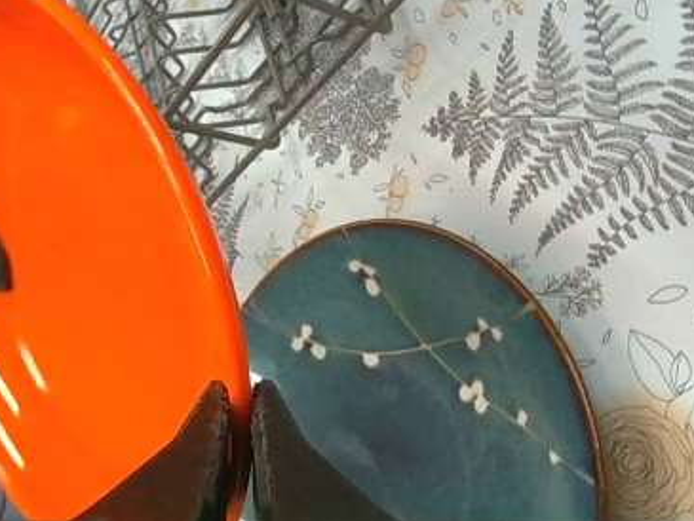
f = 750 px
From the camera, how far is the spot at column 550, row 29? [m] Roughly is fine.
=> Somewhere near 0.30 m.
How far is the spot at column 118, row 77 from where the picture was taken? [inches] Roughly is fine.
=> 5 in from the camera.
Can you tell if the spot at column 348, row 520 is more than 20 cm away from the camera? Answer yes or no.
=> no
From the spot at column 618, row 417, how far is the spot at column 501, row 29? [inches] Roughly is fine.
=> ~6 in
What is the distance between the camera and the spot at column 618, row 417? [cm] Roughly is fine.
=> Somewhere near 26 cm.
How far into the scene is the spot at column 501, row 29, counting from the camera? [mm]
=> Its depth is about 317 mm.
